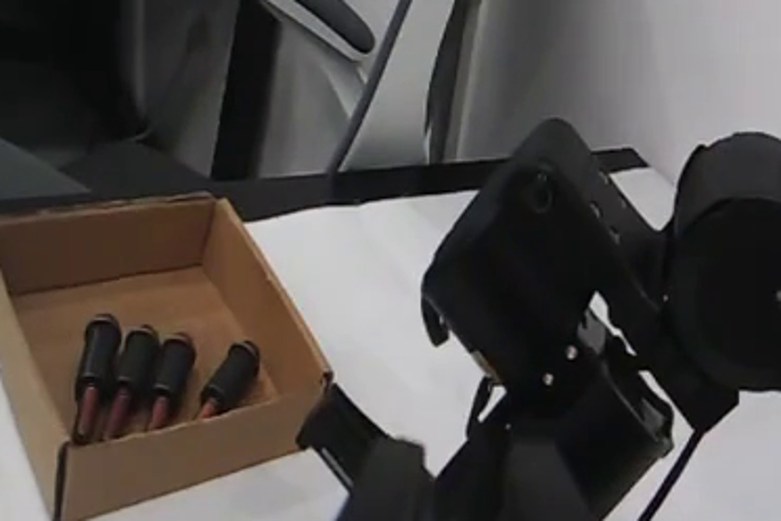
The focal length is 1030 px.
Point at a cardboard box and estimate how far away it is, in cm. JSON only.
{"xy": [164, 264], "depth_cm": 57.5}
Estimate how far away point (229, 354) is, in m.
0.511
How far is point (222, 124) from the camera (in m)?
1.480
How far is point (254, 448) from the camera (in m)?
0.461
